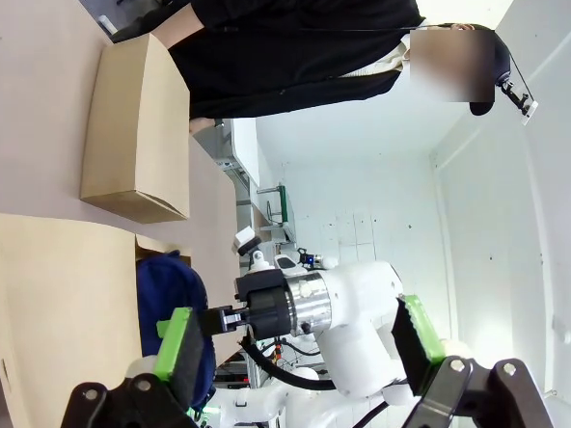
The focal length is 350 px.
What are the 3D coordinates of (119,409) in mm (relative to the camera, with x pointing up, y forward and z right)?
(-57, 84, -49)

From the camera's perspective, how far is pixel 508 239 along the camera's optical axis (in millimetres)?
2073

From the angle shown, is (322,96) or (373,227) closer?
(322,96)

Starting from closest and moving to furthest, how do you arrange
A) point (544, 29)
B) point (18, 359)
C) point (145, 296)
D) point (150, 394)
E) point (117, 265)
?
point (150, 394) → point (18, 359) → point (117, 265) → point (145, 296) → point (544, 29)

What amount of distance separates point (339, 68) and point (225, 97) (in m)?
0.301

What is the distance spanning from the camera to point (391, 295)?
0.486 metres

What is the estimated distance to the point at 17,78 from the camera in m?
0.278

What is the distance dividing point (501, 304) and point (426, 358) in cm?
260.9

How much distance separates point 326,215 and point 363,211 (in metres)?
0.346

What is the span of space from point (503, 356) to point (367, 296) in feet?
7.608

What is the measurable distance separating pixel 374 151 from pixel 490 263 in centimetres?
156.9

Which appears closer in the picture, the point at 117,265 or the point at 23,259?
the point at 23,259

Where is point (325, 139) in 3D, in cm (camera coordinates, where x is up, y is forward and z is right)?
(69.7, 320.0, 37.3)

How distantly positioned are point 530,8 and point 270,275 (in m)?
2.212

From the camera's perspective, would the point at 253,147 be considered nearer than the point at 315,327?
No

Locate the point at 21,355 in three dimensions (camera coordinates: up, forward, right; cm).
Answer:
(-10.3, 18.9, -19.3)

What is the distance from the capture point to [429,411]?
7.5 centimetres

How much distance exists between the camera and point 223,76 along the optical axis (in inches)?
32.07

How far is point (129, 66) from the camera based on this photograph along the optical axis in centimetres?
42.7

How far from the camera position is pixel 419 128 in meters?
2.944

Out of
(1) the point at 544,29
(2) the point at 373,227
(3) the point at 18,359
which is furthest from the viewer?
(2) the point at 373,227

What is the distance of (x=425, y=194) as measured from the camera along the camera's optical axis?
3.223 m

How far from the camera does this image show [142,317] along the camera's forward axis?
41.7 cm
